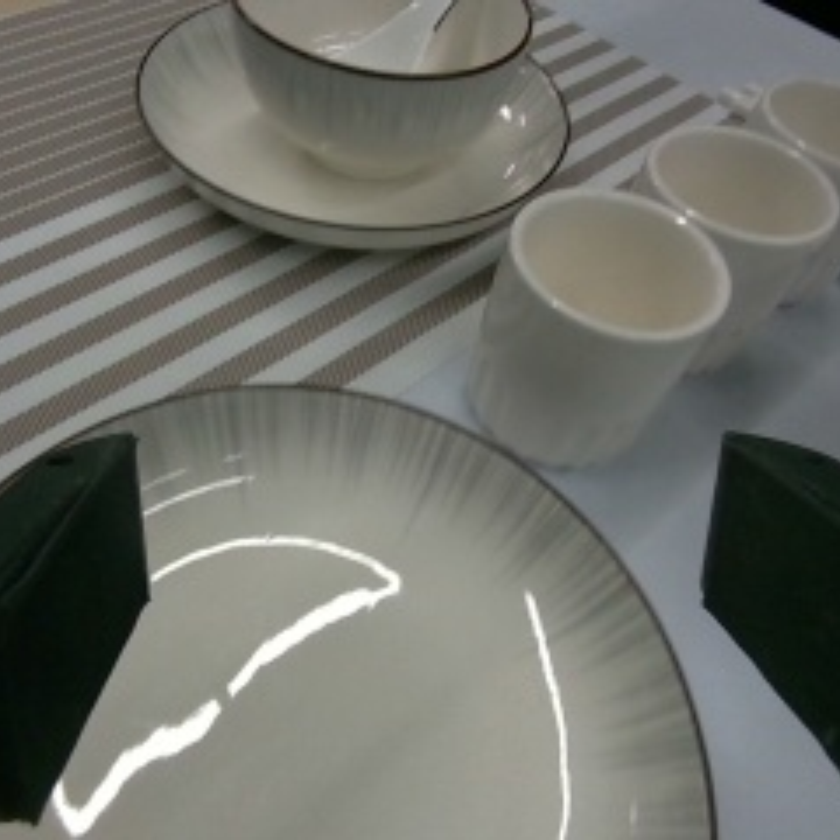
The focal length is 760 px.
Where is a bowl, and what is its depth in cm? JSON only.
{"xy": [376, 120], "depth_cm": 26.9}
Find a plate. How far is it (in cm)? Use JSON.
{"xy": [239, 166], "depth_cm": 32.4}
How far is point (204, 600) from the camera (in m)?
0.204
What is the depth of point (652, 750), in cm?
17.2
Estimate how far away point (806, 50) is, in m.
0.466
